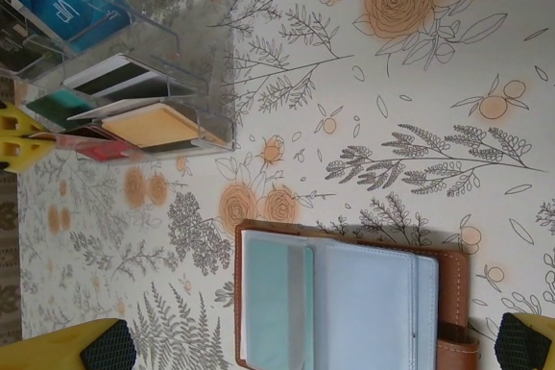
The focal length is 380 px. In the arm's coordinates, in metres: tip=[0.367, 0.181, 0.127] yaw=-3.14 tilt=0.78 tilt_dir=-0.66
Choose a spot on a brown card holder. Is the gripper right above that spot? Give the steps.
Brown card holder: at (457, 350)
Going straight down, the gripper lands at: (449, 265)
Gap right in the image ≈ 0.005 m
Gap up in the image ≈ -0.037 m
Image right, in the arm's axes = (cos(yaw), sin(yaw)) = (cos(-3.14), sin(-3.14)) = (-1.000, -0.002)
Image up, in the arm's axes = (-sin(yaw), cos(yaw)) = (0.002, -1.000)
Move = gap right · image right + gap up · image up = 0.005 · (-1.000, -0.002) + (-0.037) · (0.002, -1.000) = (-0.005, 0.037) m
Target = tip + move = (0.367, 0.181) + (-0.005, 0.037) = (0.362, 0.218) m
Length of the move = √((-0.005)² + 0.037²) = 0.037 m
Lined up (within 0.02 m)? 0.037 ≥ 0.02, so no
